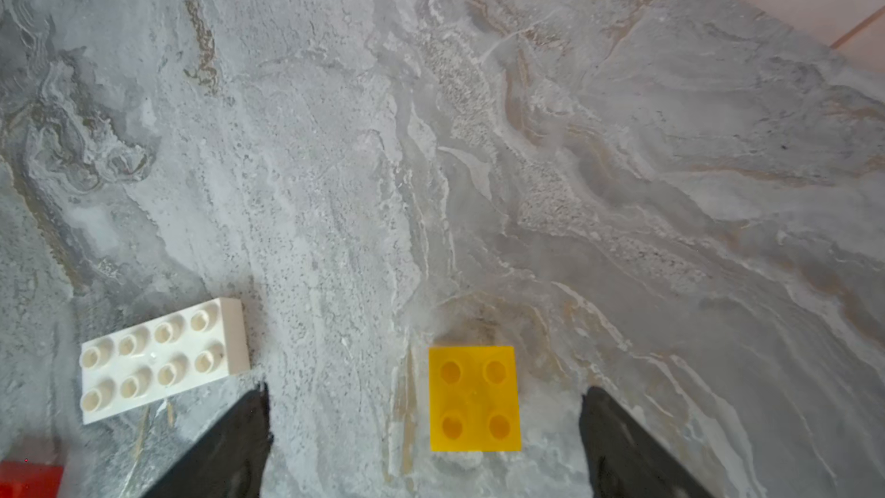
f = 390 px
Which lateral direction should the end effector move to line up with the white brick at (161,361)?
Left.
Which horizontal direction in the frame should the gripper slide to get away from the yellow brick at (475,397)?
Left.
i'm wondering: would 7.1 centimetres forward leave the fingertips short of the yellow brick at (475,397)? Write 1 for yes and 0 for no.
0
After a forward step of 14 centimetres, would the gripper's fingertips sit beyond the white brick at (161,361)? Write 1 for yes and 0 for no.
1
